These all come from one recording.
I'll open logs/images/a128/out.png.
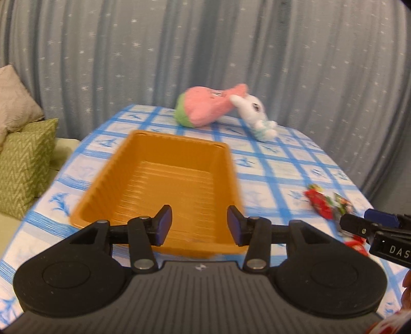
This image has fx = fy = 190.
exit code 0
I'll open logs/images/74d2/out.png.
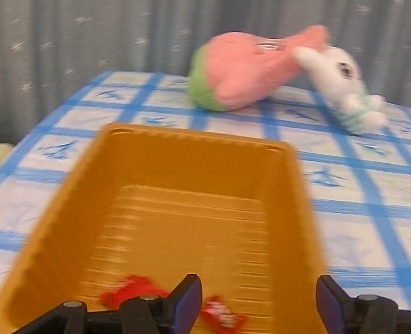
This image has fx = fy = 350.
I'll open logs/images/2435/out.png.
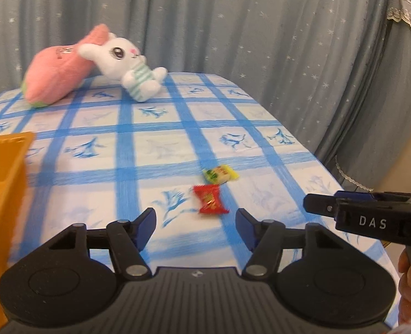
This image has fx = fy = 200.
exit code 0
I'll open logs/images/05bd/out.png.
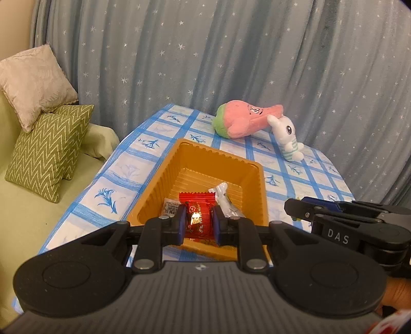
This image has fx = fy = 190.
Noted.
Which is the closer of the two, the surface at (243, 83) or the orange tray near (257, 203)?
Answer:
The orange tray near (257, 203).
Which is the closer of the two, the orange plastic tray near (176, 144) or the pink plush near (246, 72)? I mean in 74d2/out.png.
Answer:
The orange plastic tray.
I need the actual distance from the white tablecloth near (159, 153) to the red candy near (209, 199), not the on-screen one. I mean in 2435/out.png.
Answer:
4.5 in.
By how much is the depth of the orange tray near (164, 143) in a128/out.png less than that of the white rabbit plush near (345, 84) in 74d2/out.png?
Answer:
4.2 in.
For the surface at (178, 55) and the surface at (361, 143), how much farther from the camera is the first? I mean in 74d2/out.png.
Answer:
10.0 in.
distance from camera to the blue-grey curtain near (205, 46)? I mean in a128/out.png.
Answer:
29.2 in.
